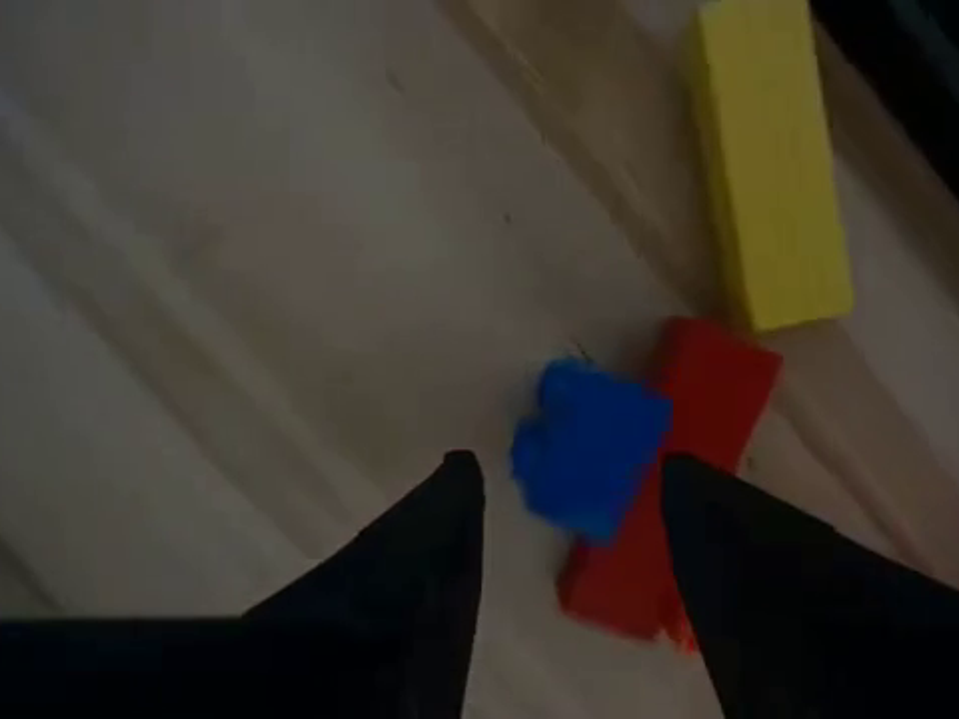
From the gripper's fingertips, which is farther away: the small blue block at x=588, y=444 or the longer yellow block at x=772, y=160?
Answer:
The longer yellow block
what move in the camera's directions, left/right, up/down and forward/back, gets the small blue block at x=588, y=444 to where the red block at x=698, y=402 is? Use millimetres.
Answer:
Right by 26 mm, up by 9 mm and forward by 8 mm
